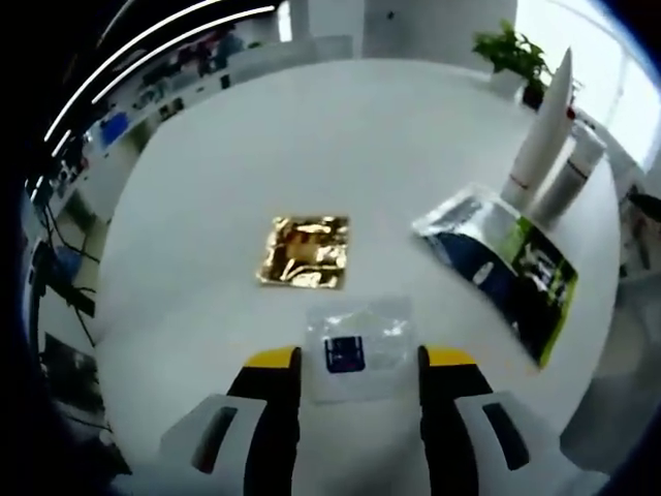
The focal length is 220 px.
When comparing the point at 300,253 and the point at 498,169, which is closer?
the point at 300,253

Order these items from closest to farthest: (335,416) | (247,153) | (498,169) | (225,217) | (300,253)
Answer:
(335,416), (300,253), (225,217), (498,169), (247,153)

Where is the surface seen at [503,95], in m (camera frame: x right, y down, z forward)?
(0.601, -0.625, 0.529)

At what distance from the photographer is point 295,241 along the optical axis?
0.545 ft

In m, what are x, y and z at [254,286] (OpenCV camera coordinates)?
(-0.070, 0.023, 0.146)

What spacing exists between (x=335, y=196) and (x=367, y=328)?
11.6 cm

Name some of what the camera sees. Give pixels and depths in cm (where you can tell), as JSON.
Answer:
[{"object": "clear sachet", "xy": [358, 344]}, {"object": "bottle", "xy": [570, 174]}, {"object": "white table", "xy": [207, 207], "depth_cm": 19.4}, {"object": "white tube", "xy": [543, 124]}]

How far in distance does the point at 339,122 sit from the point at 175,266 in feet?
0.91

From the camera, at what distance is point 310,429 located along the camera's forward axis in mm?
96

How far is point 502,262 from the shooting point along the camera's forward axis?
0.479 feet

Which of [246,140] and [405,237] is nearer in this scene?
[405,237]

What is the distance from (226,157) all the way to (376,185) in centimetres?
21.2

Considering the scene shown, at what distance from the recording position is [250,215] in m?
0.18

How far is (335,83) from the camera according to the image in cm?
41.9

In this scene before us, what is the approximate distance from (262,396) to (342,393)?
59mm

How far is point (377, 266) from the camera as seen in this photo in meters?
0.15

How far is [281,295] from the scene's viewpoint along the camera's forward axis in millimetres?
143

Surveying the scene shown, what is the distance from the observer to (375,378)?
114 millimetres
